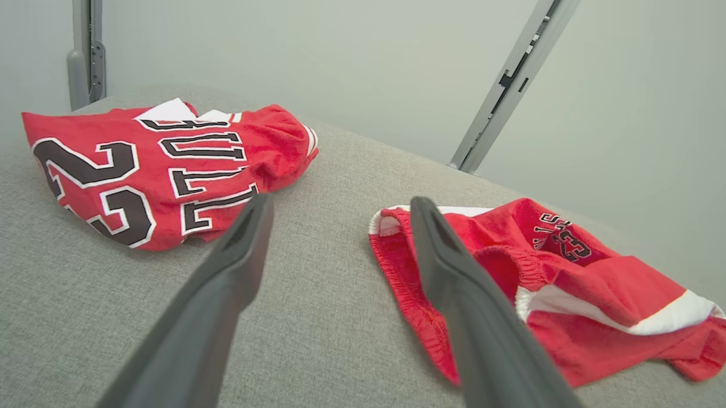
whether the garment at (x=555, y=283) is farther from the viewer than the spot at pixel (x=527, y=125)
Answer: no
